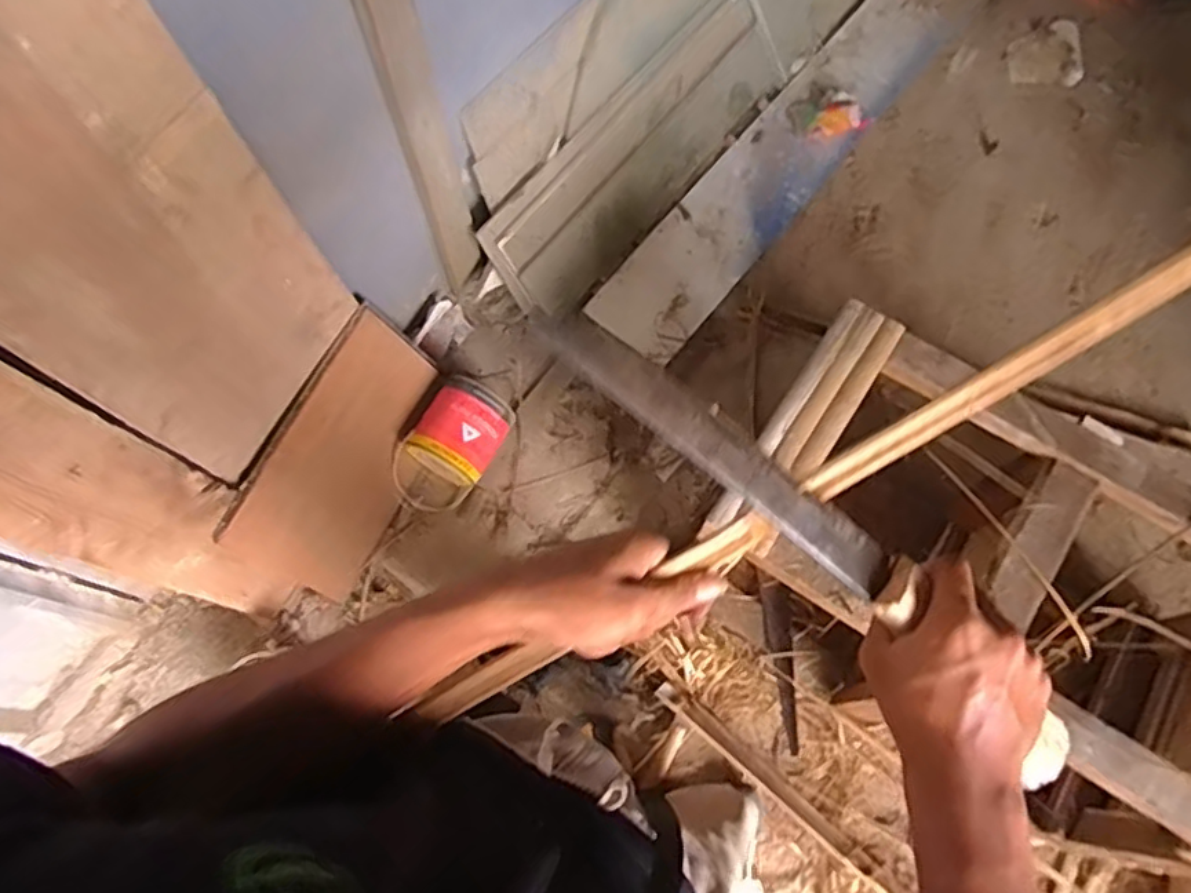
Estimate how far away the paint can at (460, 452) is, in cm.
147.5
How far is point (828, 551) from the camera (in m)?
0.42
